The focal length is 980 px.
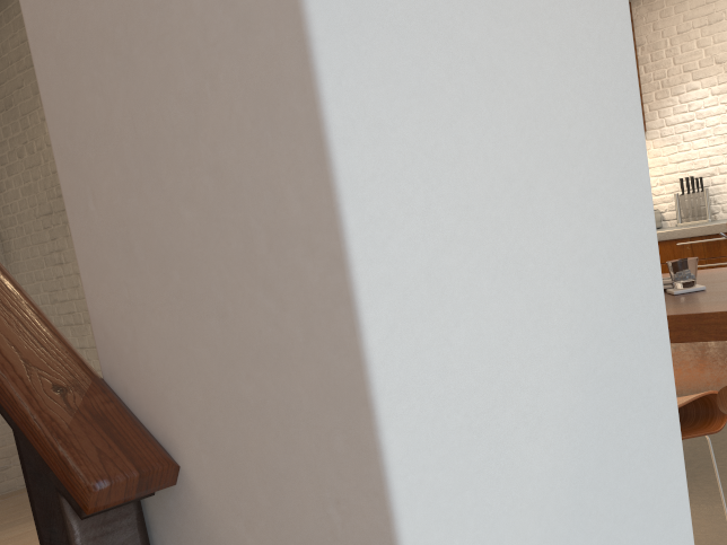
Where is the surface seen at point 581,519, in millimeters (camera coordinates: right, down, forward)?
(215, 242, 946)

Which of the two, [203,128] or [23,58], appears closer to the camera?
[203,128]

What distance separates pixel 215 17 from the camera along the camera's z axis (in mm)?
850

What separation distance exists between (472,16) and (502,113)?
9cm

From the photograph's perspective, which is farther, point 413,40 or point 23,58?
point 23,58

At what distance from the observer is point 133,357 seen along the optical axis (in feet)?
3.42

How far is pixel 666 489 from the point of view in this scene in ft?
3.46

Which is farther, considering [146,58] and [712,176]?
[712,176]

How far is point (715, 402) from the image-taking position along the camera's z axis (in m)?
2.67

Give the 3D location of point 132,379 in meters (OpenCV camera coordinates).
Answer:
(-0.25, 0.12, 1.05)

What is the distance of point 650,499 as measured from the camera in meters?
1.03

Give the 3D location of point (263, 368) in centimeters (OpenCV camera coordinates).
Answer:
(-9, 9, 88)

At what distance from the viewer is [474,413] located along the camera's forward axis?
85 cm

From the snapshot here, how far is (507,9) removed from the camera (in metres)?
0.93

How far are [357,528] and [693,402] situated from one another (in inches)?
82.7

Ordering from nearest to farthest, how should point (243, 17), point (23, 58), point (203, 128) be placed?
1. point (243, 17)
2. point (203, 128)
3. point (23, 58)

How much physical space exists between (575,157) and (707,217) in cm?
731

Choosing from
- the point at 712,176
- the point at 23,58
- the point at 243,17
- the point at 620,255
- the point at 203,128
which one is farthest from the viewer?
the point at 712,176

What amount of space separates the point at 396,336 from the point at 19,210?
19.5 ft

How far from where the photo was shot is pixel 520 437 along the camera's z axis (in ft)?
2.93

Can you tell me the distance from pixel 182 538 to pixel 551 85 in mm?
597

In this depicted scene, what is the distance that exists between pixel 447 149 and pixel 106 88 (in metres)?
0.35

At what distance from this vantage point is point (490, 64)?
906 millimetres
